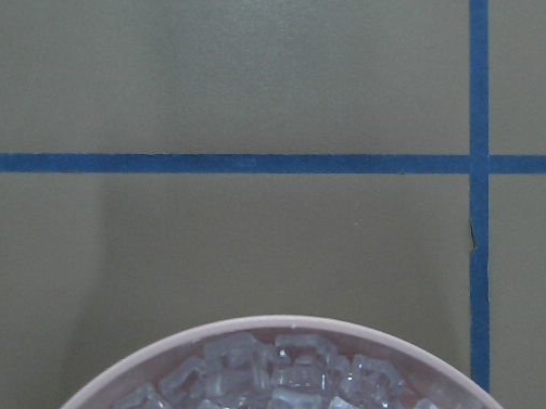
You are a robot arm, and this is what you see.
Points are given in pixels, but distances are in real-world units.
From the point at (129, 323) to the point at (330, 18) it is 190mm.
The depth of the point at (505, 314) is 262mm.
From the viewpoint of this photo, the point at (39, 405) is 250mm away.
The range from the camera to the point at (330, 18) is 269mm.
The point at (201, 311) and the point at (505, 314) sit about 158mm from each other.
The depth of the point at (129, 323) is 254mm.
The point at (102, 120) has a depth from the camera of 261mm.
